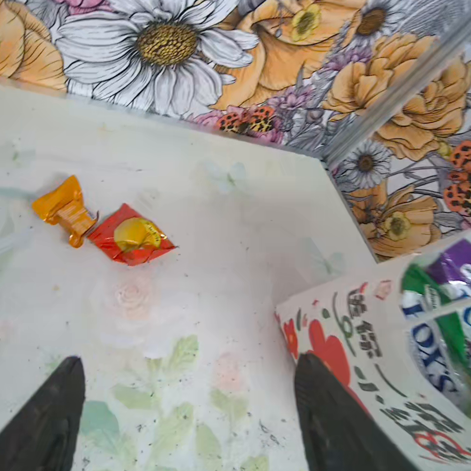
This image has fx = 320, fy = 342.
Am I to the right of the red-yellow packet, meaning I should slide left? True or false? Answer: True
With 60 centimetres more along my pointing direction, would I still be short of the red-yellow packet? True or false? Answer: False
